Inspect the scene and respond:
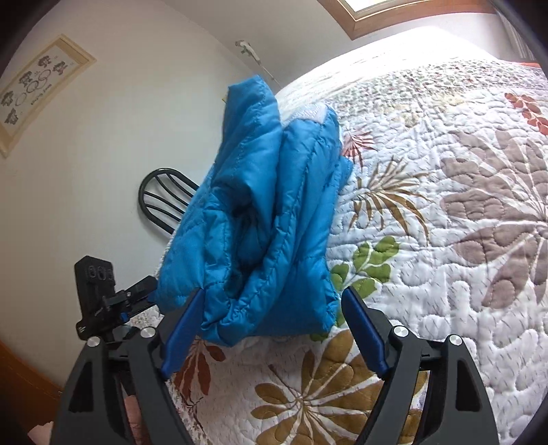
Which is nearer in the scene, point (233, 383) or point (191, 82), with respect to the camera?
point (233, 383)

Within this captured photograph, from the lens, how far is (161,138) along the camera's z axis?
3.705 ft

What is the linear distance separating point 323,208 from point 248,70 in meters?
2.138

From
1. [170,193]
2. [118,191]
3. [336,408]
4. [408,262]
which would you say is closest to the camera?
[336,408]

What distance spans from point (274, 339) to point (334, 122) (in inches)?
8.90

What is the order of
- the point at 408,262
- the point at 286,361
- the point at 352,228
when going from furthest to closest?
the point at 352,228 > the point at 286,361 > the point at 408,262

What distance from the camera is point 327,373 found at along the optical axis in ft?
0.450

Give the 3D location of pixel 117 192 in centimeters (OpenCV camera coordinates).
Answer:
(-89.6, -23.4, 94.8)

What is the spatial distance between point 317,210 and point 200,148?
4.666ft

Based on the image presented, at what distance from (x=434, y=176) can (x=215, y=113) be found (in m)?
1.646

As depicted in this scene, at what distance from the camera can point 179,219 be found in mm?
1183

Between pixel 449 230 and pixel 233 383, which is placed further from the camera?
pixel 233 383

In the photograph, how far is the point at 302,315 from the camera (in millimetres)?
141

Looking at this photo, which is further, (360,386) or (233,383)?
(233,383)

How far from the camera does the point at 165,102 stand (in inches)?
43.98

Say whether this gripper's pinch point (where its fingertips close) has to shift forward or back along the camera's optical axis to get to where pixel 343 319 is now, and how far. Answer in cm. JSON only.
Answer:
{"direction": "forward", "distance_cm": 2.9}

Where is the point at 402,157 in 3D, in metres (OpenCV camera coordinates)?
(0.152, -0.090, 0.203)

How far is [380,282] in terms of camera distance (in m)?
0.154

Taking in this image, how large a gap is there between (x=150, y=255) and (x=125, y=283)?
0.786ft

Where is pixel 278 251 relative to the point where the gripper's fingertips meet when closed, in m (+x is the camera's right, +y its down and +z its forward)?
(0.002, -0.025, 0.006)

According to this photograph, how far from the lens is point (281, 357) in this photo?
6.86 inches

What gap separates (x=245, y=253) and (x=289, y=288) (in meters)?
0.039

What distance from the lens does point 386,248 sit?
0.167m

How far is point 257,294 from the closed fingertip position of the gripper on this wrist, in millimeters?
12

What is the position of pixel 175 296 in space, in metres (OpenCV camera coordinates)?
(-0.078, 0.050, 0.149)

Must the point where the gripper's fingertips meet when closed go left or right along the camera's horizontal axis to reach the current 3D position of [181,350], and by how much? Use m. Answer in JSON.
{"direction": "left", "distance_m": 0.042}

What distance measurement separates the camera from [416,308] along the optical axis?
0.399 feet
